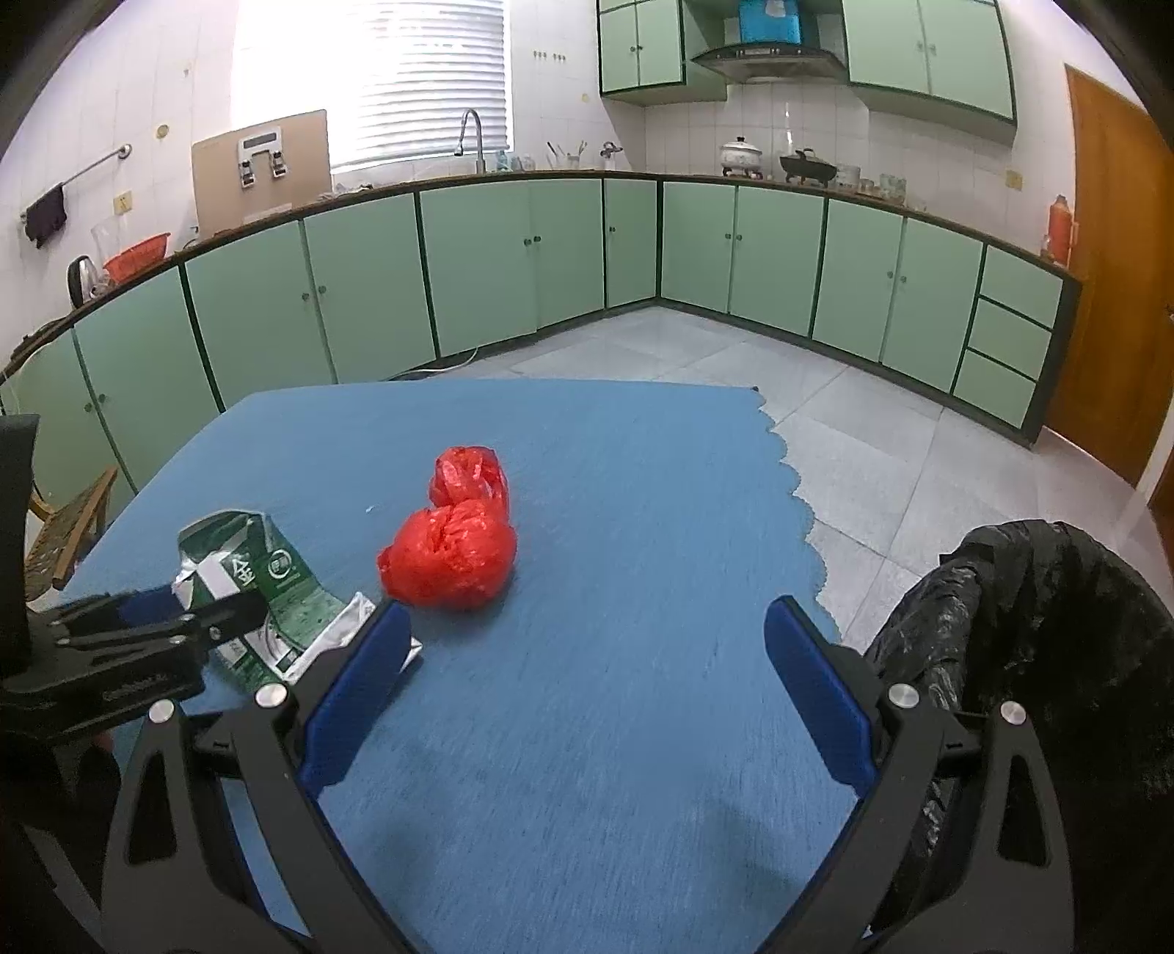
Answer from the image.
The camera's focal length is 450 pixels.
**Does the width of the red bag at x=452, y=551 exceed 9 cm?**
no

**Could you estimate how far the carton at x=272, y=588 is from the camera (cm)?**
Somewhere near 18 cm.

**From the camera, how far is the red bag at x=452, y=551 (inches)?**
Around 7 in.

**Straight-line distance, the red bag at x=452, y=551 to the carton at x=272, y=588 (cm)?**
Around 11 cm.

